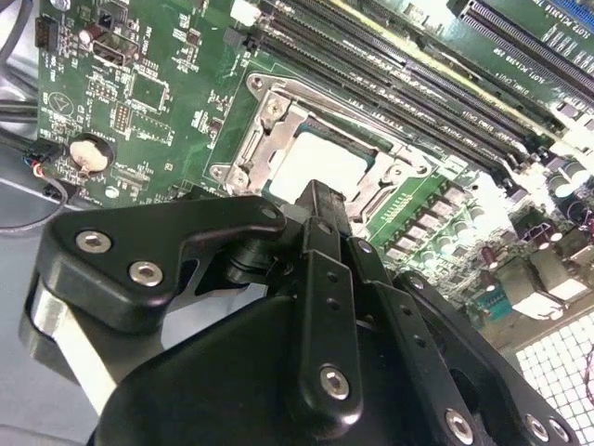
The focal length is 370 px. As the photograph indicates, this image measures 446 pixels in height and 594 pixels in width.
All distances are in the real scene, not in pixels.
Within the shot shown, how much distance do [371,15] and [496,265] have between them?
0.16m

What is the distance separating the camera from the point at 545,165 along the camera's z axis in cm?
16.7

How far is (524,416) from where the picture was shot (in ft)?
0.26

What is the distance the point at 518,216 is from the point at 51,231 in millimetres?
225

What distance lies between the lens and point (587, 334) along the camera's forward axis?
19.8 cm

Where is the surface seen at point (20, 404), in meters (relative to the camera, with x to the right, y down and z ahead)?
(-0.115, 0.077, 0.152)

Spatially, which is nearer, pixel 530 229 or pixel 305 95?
pixel 305 95

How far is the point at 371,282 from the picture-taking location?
0.10m

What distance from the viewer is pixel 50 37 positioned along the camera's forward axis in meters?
0.16

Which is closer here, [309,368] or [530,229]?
[309,368]

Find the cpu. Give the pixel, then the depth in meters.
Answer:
(315, 161), 0.188 meters

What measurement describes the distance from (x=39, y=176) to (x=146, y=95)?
2.91 inches

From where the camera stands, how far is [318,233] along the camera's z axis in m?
0.12

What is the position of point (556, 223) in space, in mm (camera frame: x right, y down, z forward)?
(150, 1, 209)

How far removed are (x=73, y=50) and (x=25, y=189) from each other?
0.317ft

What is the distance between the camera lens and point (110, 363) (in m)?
0.06

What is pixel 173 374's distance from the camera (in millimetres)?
60

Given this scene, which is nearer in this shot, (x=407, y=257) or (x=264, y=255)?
(x=264, y=255)
